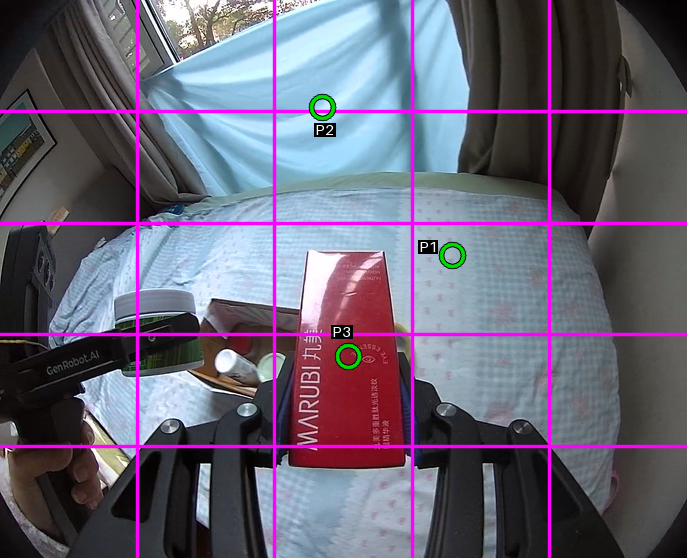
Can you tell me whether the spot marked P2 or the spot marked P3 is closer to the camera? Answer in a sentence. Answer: The nearer to the camera, of the spot marked P2 and the spot marked P3, is the spot marked P3.
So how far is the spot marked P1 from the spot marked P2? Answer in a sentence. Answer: The spot marked P1 and the spot marked P2 sit about 71.1 cm from each other.
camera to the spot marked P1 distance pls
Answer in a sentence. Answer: In camera coordinates, the spot marked P1 has a depth of 54.3 cm.
